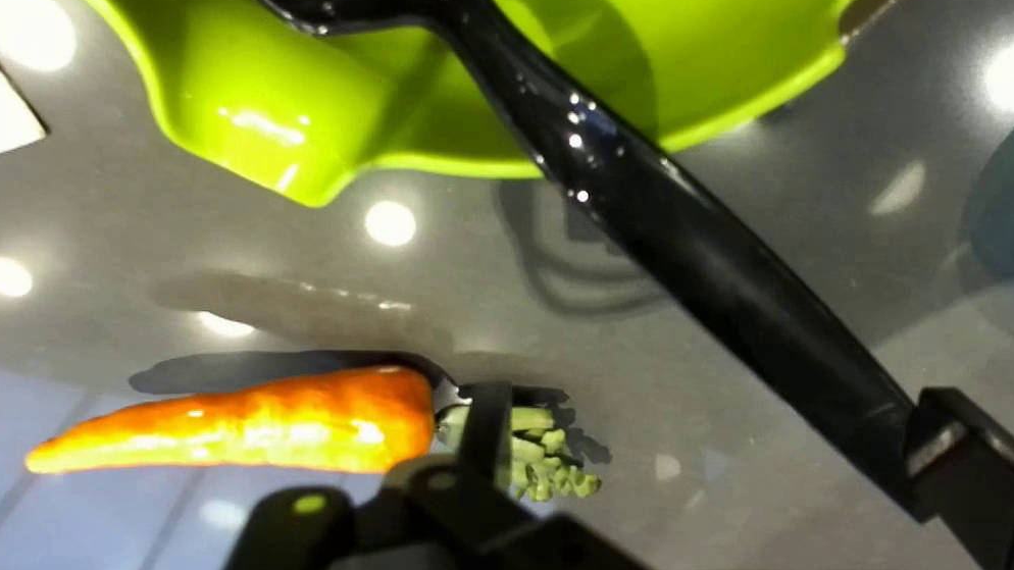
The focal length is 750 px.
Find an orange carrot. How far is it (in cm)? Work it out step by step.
Position in the image: (344, 420)
Endpoints: (56, 437), (432, 416)
Span in the image = sqrt((432 - 56)^2 + (437 - 416)^2) = 377 px
Actual span ≈ 13.0 cm
Depth = focal length * actual span / span in the image = 750 * 13.0 / 377 = 25.9 cm
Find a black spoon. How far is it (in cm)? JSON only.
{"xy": [661, 216], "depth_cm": 13.0}
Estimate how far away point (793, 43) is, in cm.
13.4
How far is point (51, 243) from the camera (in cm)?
27.1
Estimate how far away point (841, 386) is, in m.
0.144
